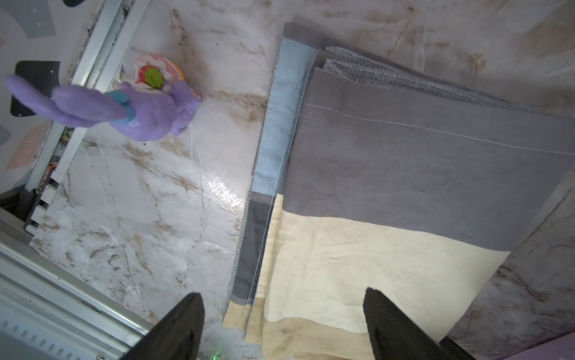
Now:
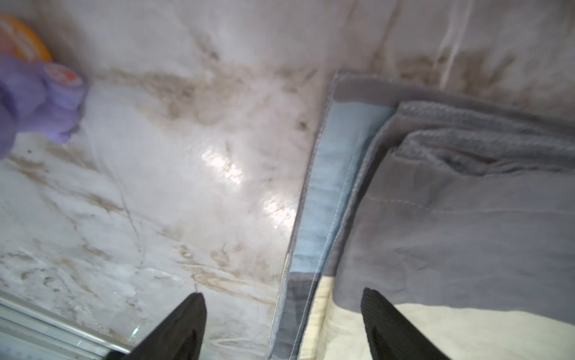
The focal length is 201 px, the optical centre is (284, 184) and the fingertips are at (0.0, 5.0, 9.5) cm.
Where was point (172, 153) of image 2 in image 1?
[245, 144]
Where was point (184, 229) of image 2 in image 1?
[241, 203]
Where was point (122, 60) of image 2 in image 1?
[227, 86]
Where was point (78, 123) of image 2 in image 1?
[187, 124]
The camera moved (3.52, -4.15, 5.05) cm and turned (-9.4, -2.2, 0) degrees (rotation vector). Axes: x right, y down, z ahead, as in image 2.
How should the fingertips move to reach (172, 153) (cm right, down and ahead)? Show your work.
Match in image 1: (245, 144)
Lens distortion: small
Corrected for the turn = (245, 144) rotated by (9.4, 2.2, 0) degrees = (251, 109)
Disparity in x = 251 − 172 = 79 px
Pixels from centre = 251 − 284 = -33 px
Depth = (focal length × move right − pixels from centre × move ahead) / disparity = (201 × 3.52 − (-33) × 5.05) / 79 = (707.52 − (-166.65)) / 79 = 874.17 / 79 = 11.1 cm
Right of the camera = (x − centre x) × depth / focal length = (172 − 284) × 11.1 / 201 = -6.2 cm
Down from the camera = (y − centre y) × depth / focal length = (153 − 184) × 11.1 / 201 = -1.7 cm
Offset = (right, down, depth) − fingertips = (-6.2, -1.7, 11.1) − (0.0, 5.0, 9.5) = (-6.2, -6.7, 1.6) cm
Between the fingers? no
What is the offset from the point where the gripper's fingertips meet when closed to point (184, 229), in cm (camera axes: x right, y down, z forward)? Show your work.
Match in image 1: (241, 203)
Lens distortion: small
Corrected for the turn = (241, 203) rotated by (9.4, 2.2, 0) degrees = (249, 170)
Disparity in x = 249 − 184 = 65 px
Pixels from centre = 249 − 284 = -35 px
Depth = (focal length × move right − pixels from centre × move ahead) / disparity = (201 × 3.52 − (-35) × 5.05) / 65 = (707.52 − (-176.75)) / 65 = 884.27 / 65 = 13.6 cm
Right of the camera ≈ -6.8 cm
Down from the camera ≈ 2.8 cm
Offset = (right, down, depth) − fingertips = (-6.8, 2.8, 13.6) − (0.0, 5.0, 9.5) = (-6.8, -2.2, 4.1) cm
Between the fingers? no
